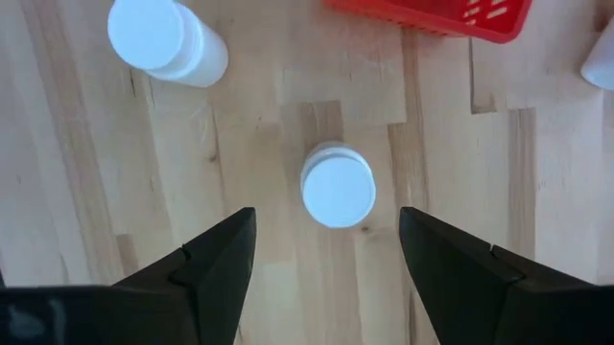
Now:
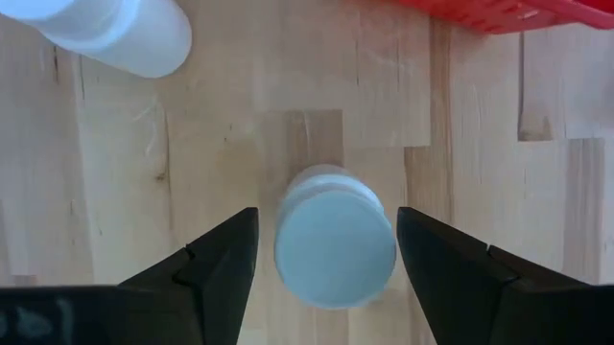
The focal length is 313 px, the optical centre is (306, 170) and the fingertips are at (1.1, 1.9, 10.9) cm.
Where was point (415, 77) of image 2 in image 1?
[393, 72]
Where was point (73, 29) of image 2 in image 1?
[171, 70]
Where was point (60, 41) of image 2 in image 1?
[158, 75]
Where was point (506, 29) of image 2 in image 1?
[453, 35]
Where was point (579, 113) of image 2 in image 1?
[515, 92]
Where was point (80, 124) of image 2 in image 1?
[152, 124]
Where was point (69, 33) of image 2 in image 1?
[167, 71]
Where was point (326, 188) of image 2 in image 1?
[332, 156]
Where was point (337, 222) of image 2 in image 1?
[341, 176]
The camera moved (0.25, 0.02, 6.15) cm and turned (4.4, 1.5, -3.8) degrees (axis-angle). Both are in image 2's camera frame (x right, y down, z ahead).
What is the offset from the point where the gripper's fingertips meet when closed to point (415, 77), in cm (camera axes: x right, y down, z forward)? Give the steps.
Match in image 1: (393, 72)
Lens distortion: small
With the camera's turn undone = (393, 72) rotated by (-4.4, -1.5, 3.8) degrees = (388, 104)
Disparity in x = 388 - 415 = -27 px
Pixels from centre = 388 - 306 = 82 px
Depth = (focal length * move right - pixels from centre * move ahead) / disparity = (313 * 0.25 - 82 * 6.15) / (-27) = (78.25 - 504.3) / (-27) = -426.05 / (-27) = 15.8 cm
Right of the camera = (x - centre x) * depth / focal length = (415 - 306) * 15.8 / 313 = 5.5 cm
Down from the camera = (y - centre y) * depth / focal length = (77 - 170) * 15.8 / 313 = -4.7 cm
Offset = (right, down, depth) - fingertips = (5.5, -4.7, 15.8) - (1.1, 1.9, 10.9) = (4.4, -6.6, 4.9) cm
If I closed now, would that point be between the fingertips? no
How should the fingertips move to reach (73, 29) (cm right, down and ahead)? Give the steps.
Match in image 1: (171, 70)
Lens distortion: small
With the camera's turn undone = (171, 70) rotated by (-4.4, -1.5, 3.8) degrees = (170, 86)
Disparity in x = 170 - 73 = 97 px
Pixels from centre = 170 - 306 = -136 px
Depth = (focal length * move right - pixels from centre * move ahead) / disparity = (313 * 0.25 - (-136) * 6.15) / 97 = (78.25 - (-836.4)) / 97 = 914.65 / 97 = 9.4 cm
Right of the camera = (x - centre x) * depth / focal length = (73 - 306) * 9.4 / 313 = -7.0 cm
Down from the camera = (y - centre y) * depth / focal length = (29 - 170) * 9.4 / 313 = -4.2 cm
Offset = (right, down, depth) - fingertips = (-7.0, -4.2, 9.4) - (1.1, 1.9, 10.9) = (-8.1, -6.1, -1.5) cm
If I closed now, would that point be between the fingertips? no
